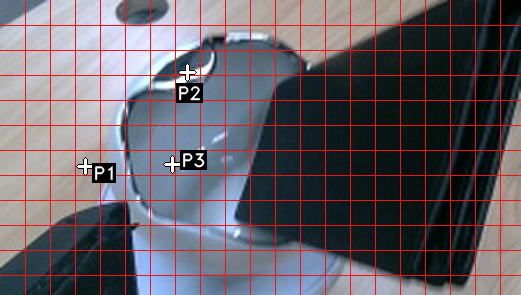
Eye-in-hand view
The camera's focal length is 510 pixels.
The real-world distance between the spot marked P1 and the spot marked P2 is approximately 0.158 m.
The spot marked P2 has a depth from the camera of 0.258 m.
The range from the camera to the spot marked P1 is 0.377 m.
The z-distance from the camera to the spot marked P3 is 0.313 m.
